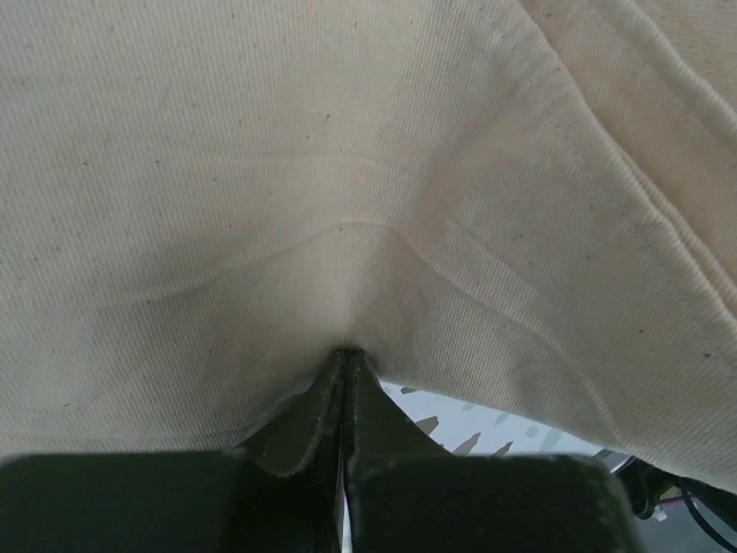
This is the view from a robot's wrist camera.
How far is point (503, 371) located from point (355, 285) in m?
0.054 m.
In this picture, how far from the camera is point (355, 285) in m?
0.137 m.
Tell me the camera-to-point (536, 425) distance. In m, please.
0.240 m.
